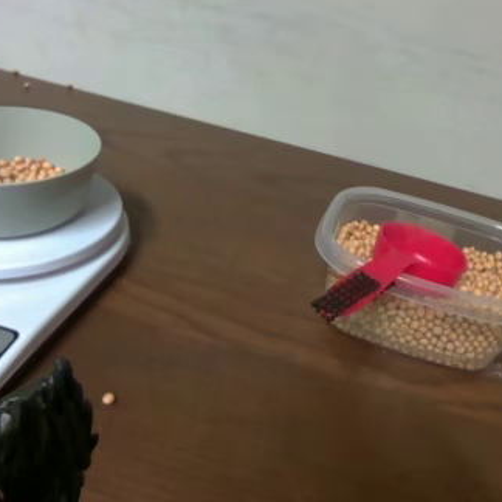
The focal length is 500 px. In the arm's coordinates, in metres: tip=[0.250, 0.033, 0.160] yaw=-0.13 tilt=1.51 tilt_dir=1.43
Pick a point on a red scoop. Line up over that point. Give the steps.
Red scoop: pixel (412, 253)
Where the gripper would land: below the picture
Gap right in the picture ≈ 0.083 m
Gap up in the picture ≈ 0.230 m
Picture right, in the arm's axes = (cos(yaw), sin(yaw)) = (cos(-0.13), sin(-0.13)) = (0.992, -0.130)
Picture up, in the arm's axes = (-sin(yaw), cos(yaw)) = (0.130, 0.992)
Move = gap right * picture right + gap up * picture up = 0.083 * (0.992, -0.130) + 0.230 * (0.130, 0.992) = (0.112, 0.217) m
Target = tip + move = (0.250, 0.033) + (0.112, 0.217) = (0.362, 0.250) m
Length of the move = sqrt(0.112^2 + 0.217^2) = 0.244 m
Lined up already (within 0.02 m)? 0.244 >= 0.02, so no
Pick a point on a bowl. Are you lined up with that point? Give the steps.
Bowl: pixel (10, 209)
Where the gripper would land: below the picture
Gap right in the picture ≈ -0.170 m
Gap up in the picture ≈ 0.195 m
Picture right, in the arm's axes = (cos(yaw), sin(yaw)) = (cos(-0.13), sin(-0.13)) = (0.992, -0.130)
Picture up, in the arm's axes = (-sin(yaw), cos(yaw)) = (0.130, 0.992)
Move = gap right * picture right + gap up * picture up = -0.170 * (0.992, -0.130) + 0.195 * (0.130, 0.992) = (-0.143, 0.216) m
Target = tip + move = (0.250, 0.033) + (-0.143, 0.216) = (0.107, 0.249) m
Length of the move = sqrt((-0.143)^2 + 0.216^2) = 0.259 m
Lined up (within 0.02 m)? 0.259 >= 0.02, so no
